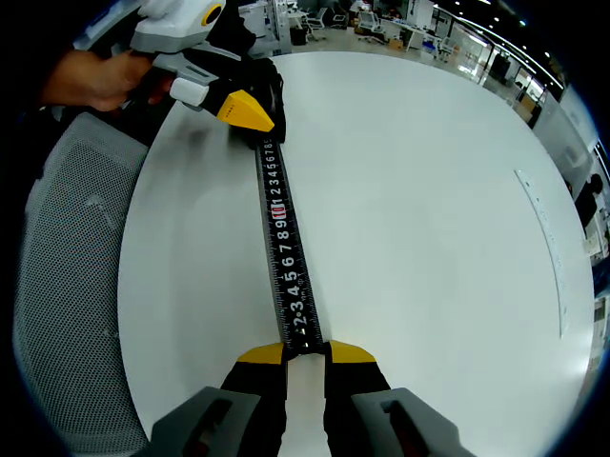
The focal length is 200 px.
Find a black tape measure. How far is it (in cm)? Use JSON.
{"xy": [293, 297], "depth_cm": 11.4}
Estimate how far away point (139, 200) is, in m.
0.178
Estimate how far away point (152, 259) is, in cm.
15.1
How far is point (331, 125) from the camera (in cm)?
19.1
